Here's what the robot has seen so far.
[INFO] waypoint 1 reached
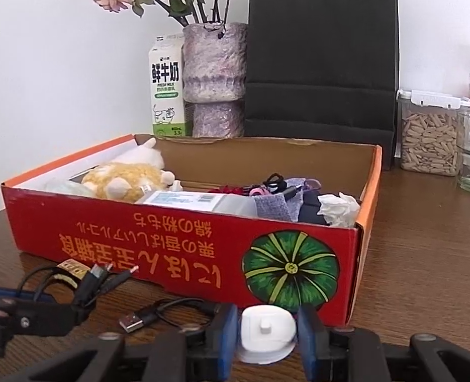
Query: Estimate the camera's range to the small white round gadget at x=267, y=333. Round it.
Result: About 11 cm.
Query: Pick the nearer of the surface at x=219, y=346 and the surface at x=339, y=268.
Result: The surface at x=219, y=346.
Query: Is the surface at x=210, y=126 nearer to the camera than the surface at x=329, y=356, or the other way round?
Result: The surface at x=329, y=356.
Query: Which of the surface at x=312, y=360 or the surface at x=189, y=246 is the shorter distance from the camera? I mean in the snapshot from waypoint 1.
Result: The surface at x=312, y=360.
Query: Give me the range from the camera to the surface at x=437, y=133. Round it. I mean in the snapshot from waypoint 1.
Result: About 50 cm.
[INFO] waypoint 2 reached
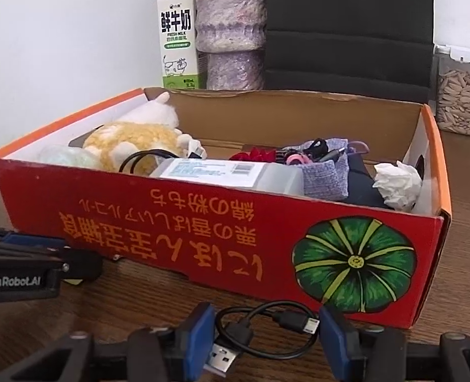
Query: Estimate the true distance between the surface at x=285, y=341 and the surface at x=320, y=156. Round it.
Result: About 13 cm.
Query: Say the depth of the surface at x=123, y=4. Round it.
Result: About 77 cm.
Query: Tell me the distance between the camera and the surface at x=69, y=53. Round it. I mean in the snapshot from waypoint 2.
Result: About 92 cm.
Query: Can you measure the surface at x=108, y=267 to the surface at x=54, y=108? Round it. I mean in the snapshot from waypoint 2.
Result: About 99 cm.
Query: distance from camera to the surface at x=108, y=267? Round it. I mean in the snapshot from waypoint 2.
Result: About 24 cm.
